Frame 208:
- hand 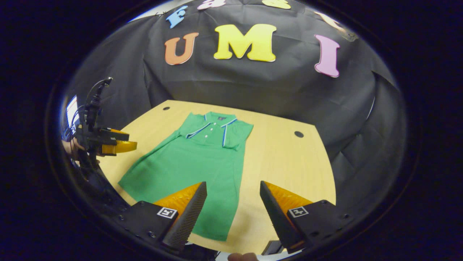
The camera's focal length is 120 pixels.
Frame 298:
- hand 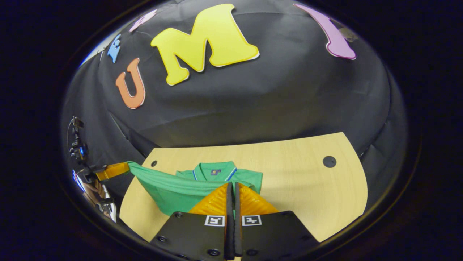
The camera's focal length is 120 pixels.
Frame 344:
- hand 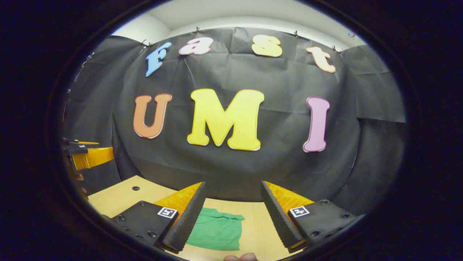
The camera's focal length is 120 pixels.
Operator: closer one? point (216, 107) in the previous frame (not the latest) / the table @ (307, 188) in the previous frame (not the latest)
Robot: The table @ (307, 188) in the previous frame (not the latest)
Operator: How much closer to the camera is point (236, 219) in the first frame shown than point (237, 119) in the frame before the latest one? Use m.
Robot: 0.202 m
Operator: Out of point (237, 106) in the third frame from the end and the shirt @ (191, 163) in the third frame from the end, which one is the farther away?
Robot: Point (237, 106) in the third frame from the end
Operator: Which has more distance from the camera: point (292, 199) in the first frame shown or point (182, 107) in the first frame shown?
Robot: Point (182, 107) in the first frame shown
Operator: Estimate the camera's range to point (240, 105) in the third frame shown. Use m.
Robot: 0.513 m
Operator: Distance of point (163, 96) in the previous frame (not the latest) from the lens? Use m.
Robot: 0.401 m
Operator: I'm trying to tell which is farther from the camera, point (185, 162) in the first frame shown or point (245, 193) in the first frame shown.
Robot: Point (185, 162) in the first frame shown
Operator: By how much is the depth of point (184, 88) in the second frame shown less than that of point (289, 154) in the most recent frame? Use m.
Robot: 0.118 m
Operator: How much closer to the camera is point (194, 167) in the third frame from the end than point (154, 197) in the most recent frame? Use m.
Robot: 0.081 m
